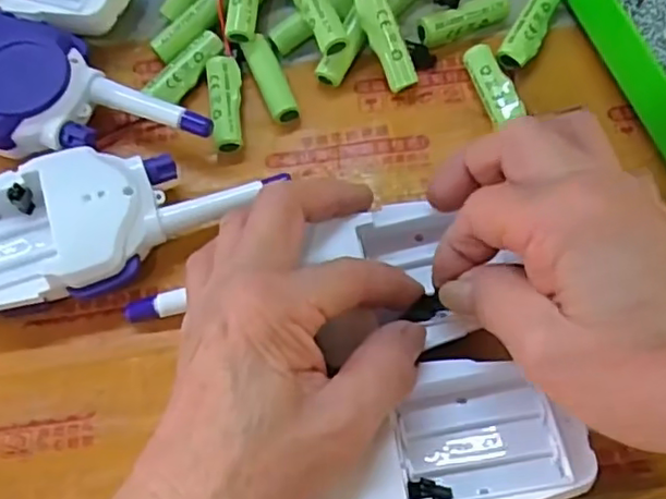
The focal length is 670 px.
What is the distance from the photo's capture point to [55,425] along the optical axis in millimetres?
285

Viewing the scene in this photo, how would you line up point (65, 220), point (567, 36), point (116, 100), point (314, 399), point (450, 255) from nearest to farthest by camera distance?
1. point (314, 399)
2. point (450, 255)
3. point (65, 220)
4. point (116, 100)
5. point (567, 36)

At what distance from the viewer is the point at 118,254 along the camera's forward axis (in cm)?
28.4

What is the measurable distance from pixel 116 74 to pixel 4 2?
2.46 inches

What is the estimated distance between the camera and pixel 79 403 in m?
0.288

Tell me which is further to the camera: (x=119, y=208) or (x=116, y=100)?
(x=116, y=100)

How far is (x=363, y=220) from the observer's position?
28.4 cm

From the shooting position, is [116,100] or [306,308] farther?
[116,100]

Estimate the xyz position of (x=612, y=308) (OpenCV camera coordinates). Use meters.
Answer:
(0.078, 0.017, 0.191)

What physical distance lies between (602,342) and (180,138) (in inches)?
8.96

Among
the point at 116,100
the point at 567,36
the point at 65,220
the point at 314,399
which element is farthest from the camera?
the point at 567,36

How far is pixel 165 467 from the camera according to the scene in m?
0.216

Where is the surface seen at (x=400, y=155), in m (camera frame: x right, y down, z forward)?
(0.033, -0.046, 0.329)

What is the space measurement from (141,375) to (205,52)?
0.162 meters

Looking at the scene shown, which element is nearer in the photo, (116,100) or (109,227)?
(109,227)

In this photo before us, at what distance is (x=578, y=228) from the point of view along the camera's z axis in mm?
195

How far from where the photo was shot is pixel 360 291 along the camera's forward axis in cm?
24.6

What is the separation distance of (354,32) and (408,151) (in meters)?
0.066

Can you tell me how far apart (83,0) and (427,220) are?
202 millimetres

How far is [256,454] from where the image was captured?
0.210 meters

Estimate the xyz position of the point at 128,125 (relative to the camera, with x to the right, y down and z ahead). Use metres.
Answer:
(-0.104, -0.063, 0.338)

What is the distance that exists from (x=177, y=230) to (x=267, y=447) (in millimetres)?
125

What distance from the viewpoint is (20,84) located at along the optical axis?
0.304 metres
